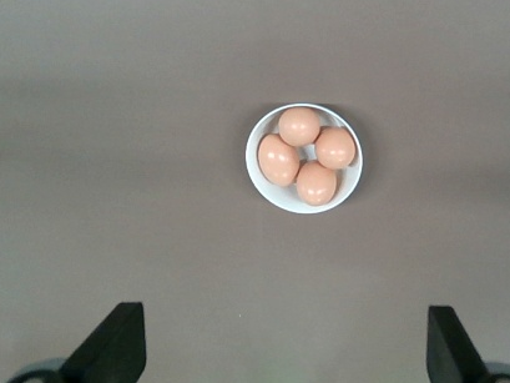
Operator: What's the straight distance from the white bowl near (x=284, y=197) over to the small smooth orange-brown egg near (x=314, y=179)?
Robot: 4.6 centimeters.
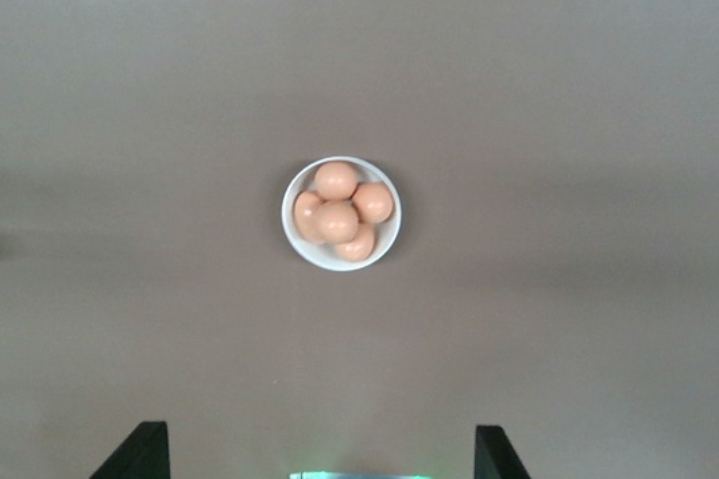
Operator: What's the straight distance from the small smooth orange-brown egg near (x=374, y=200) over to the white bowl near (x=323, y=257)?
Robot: 8.6 centimeters.
